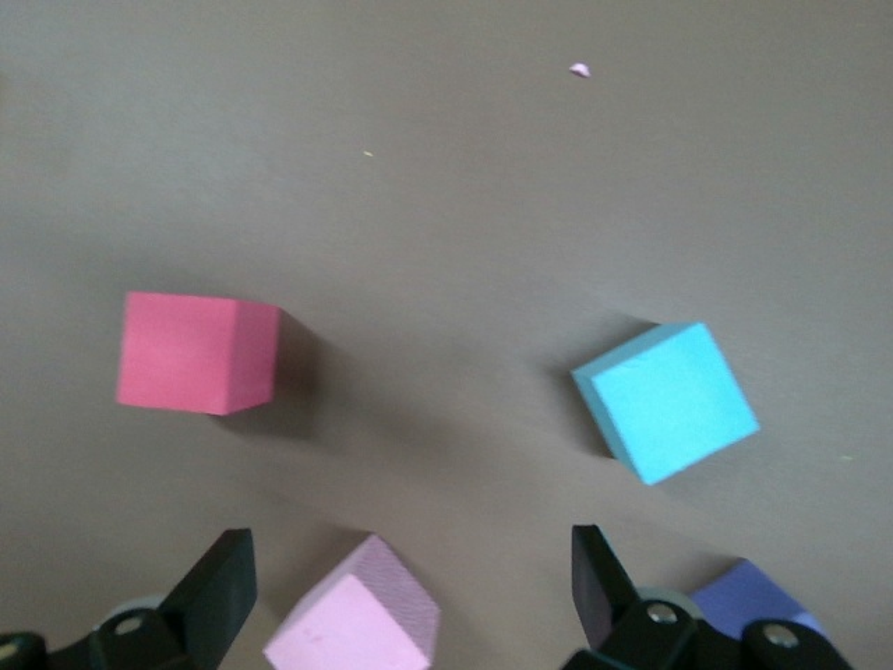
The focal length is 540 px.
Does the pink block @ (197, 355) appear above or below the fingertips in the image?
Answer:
above
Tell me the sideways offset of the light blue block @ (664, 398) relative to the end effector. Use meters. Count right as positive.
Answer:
+0.115
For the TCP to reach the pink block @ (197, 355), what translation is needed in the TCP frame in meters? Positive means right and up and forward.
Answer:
-0.116, +0.038, +0.115
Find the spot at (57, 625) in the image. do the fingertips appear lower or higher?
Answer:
higher
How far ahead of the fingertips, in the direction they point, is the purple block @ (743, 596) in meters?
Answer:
0.111
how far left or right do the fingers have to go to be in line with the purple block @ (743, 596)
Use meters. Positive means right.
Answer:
+0.169
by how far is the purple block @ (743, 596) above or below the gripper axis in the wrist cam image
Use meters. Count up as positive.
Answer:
-0.093
